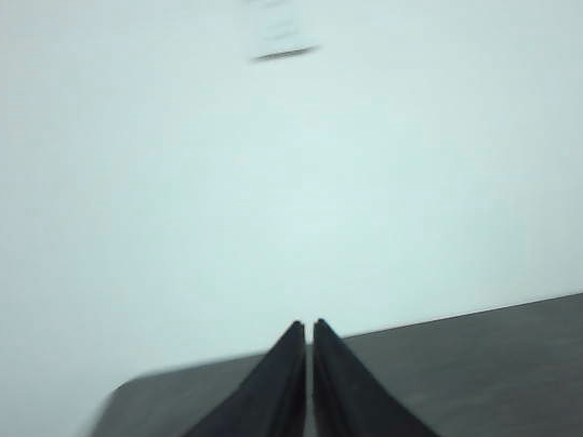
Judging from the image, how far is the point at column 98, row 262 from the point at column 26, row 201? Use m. approx. 0.129 m
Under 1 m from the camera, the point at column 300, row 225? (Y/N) Y
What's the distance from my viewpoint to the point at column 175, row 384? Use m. approx. 0.757 m
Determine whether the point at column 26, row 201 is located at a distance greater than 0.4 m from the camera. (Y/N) Y
